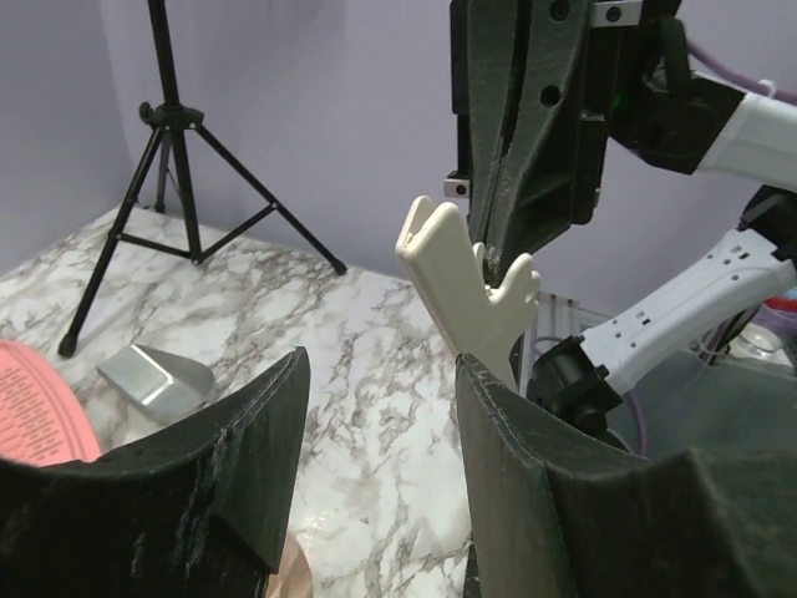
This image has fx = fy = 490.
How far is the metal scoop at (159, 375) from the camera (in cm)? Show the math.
True size ≈ 7.1 cm
Edge pixels: (135, 408), (175, 355)
Size in the image = √((175 − 135)² + (408 − 355)²) = 66 px
Depth = focal length × true size / size in the image = 490 × 7.1 / 66 = 52.7 cm
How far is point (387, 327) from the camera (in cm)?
72.7
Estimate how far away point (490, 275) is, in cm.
18.3
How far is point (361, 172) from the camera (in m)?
0.774
